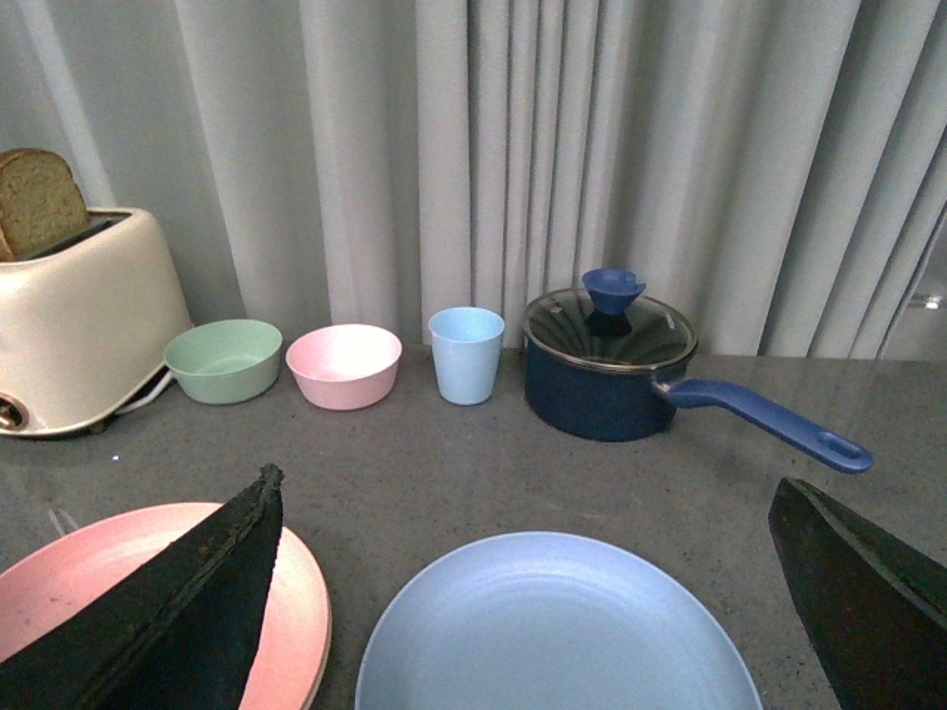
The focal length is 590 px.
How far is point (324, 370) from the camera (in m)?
0.637
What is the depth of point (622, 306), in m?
0.554
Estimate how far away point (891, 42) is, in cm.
53.5
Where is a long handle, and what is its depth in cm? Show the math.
Pixel: (823, 444)
Edge pixels: (675, 383), (874, 461)
Span in pixels = √((874 − 675)² + (461 − 383)²) = 214 px
True span ≈ 15.8 cm
Distance from the camera = focal length × true span ÷ span in pixels = 590 × 15.8 ÷ 214 = 43.6 cm
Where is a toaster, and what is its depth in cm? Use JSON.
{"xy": [93, 309], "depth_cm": 53.5}
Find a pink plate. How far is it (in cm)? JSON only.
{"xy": [64, 576], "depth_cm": 38.5}
